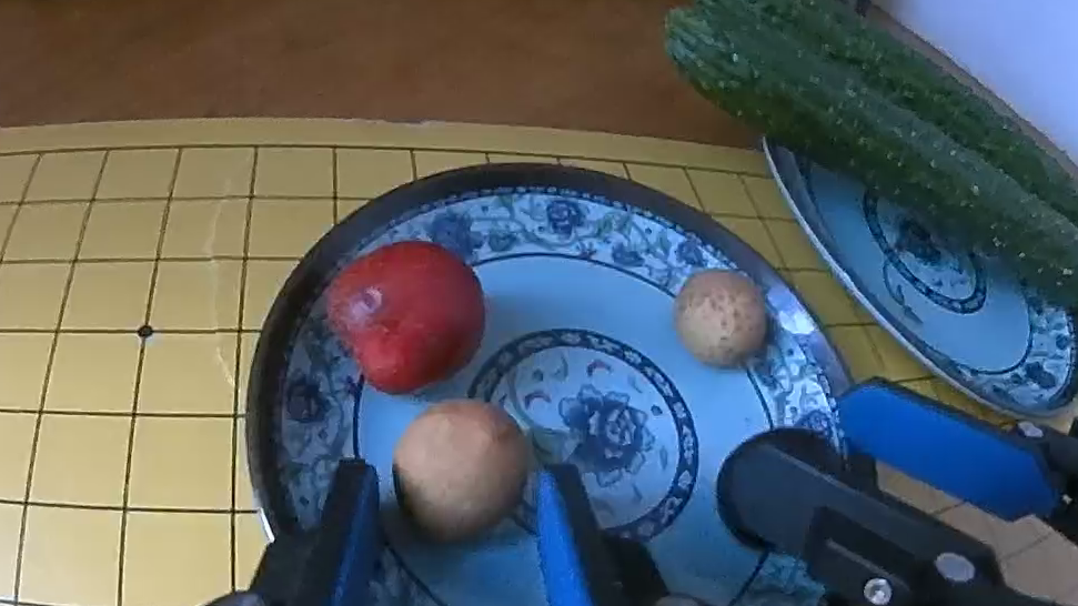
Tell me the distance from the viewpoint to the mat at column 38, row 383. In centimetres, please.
14 centimetres
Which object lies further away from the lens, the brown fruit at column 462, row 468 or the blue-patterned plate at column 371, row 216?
the blue-patterned plate
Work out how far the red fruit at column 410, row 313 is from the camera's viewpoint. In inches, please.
5 inches
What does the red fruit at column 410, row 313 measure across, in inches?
1 inch
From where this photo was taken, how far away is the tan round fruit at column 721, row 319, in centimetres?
15 centimetres
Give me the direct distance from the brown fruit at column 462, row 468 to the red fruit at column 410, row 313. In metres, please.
0.03 metres
